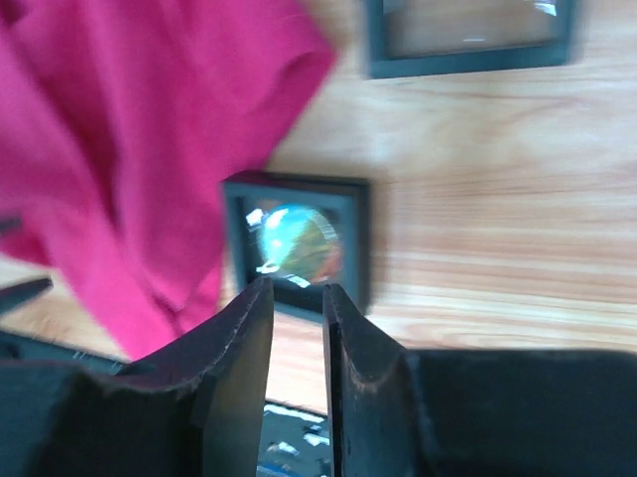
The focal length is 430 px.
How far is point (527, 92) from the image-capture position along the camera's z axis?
0.157 m

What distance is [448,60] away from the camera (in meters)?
0.145

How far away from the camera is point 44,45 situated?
200mm

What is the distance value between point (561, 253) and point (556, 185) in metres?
0.030

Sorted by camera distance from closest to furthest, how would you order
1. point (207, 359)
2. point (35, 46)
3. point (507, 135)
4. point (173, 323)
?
1. point (207, 359)
2. point (507, 135)
3. point (35, 46)
4. point (173, 323)

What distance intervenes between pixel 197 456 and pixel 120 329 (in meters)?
0.239

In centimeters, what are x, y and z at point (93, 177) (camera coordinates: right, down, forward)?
(-11.6, -3.1, 21.6)

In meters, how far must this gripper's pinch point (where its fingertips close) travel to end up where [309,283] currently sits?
0.067

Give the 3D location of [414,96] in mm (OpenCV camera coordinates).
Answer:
(39, -57, 173)

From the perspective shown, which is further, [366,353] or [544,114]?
[544,114]

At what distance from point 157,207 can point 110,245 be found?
0.048 metres

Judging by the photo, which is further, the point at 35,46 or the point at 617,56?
the point at 35,46

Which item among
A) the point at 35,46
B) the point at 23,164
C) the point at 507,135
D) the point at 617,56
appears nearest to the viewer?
the point at 617,56

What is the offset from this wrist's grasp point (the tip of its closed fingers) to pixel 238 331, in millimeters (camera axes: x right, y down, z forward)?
(-10, 4, -53)

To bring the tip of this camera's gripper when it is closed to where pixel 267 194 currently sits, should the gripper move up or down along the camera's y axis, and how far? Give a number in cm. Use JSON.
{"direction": "up", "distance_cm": 3.7}

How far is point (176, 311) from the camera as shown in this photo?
10.24 inches

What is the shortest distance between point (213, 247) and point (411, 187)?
4.10 inches

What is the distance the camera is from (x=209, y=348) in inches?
3.36

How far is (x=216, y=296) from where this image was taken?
0.259m

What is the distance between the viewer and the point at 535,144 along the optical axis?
0.163 meters

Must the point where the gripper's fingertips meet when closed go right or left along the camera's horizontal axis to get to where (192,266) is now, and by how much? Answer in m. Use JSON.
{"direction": "left", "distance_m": 0.057}

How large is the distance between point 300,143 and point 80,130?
0.116m

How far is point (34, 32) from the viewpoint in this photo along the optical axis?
197 mm

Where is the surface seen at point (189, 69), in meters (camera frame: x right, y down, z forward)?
(-0.060, -0.079, 0.196)

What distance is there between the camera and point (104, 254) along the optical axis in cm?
23.5

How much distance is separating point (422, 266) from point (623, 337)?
0.087m

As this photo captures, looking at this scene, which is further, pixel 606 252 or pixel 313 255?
pixel 313 255
